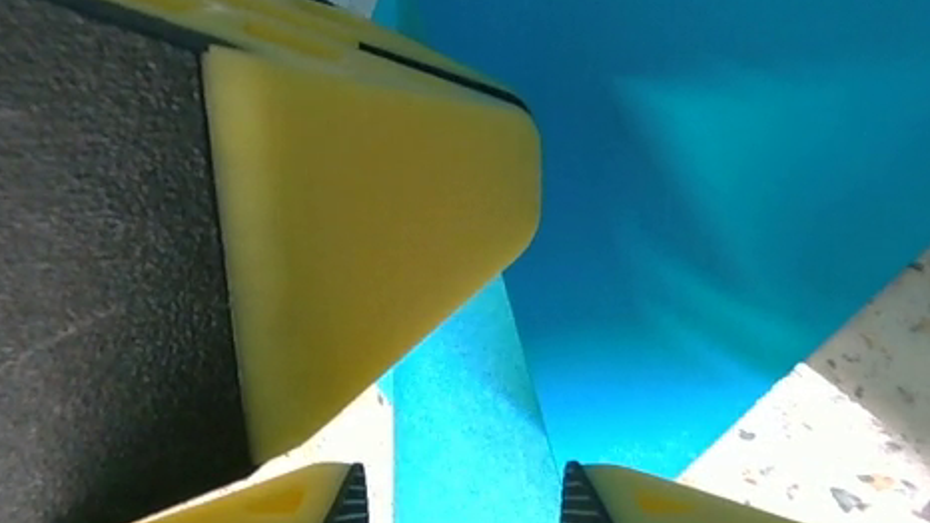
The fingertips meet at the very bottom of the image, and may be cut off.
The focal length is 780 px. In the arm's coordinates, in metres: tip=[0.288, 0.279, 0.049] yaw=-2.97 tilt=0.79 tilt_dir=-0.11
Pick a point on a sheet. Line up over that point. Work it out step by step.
Sheet: at (751, 22)
Where the gripper would land: (650, 379)
Offset right in the picture ≈ 0.013 m
Offset up in the picture ≈ 0.055 m
Picture right, in the arm's axes = (cos(yaw), sin(yaw)) = (cos(-2.97), sin(-2.97)) = (-0.985, -0.171)
Picture up, in the arm's axes = (-sin(yaw), cos(yaw)) = (0.171, -0.985)
Move = offset right · picture right + offset up · picture up = 0.013 · (-0.985, -0.171) + 0.055 · (0.171, -0.985) = (-0.003, -0.056) m
Target = tip + move = (0.288, 0.279) + (-0.003, -0.056) = (0.285, 0.223) m
Length of the move = √((-0.003)² + (-0.056)²) = 0.056 m
Already lined up (within 0.02 m)? 0.056 ≥ 0.02, so no
